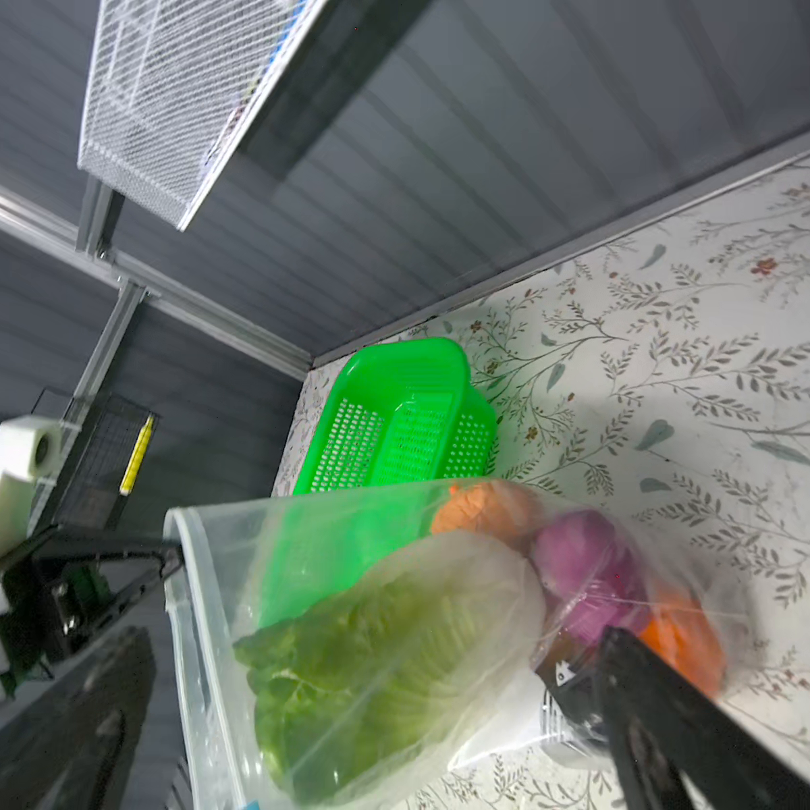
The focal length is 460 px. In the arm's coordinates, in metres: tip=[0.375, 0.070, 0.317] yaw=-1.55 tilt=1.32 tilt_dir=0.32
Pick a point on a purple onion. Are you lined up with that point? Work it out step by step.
Purple onion: at (611, 597)
Where the gripper would land if lowered straight down: (792, 750)
Error right in the image: about -0.022 m
Error up in the image: about 0.055 m
Image right, in the arm's axes = (cos(yaw), sin(yaw)) = (cos(-1.55), sin(-1.55)) = (0.021, -1.000)
Image up, in the arm's axes = (-sin(yaw), cos(yaw)) = (1.000, 0.021)
Move = error right * image right + error up * image up = -0.022 * (0.021, -1.000) + 0.055 * (1.000, 0.021) = (0.055, 0.023) m
New position = tip + move = (0.375, 0.070) + (0.055, 0.023) = (0.430, 0.093) m
Length of the move = sqrt(0.055^2 + 0.023^2) = 0.060 m
Lined up (within 0.02 m)? 0.060 >= 0.02, so no
